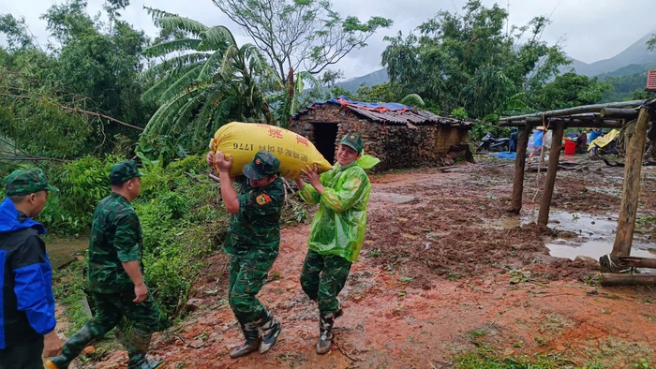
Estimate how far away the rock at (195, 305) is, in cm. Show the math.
Edge pixels: (185, 304), (203, 304)
Actual span ~ 20.6 cm
Span in pixels = 203 - 185 = 18 px
Focal length ~ 380 px
Distance from the camera = focal length * actual span / span in pixels = 380 * 20.6 / 18 = 434.9 cm
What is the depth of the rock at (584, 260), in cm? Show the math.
Edge pixels: (575, 257), (598, 263)
Actual span ~ 29.9 cm
Span in pixels = sqrt((598 - 575)**2 + (263 - 257)**2) = 24 px
Distance from the camera = focal length * actual span / span in pixels = 380 * 29.9 / 24 = 473.4 cm
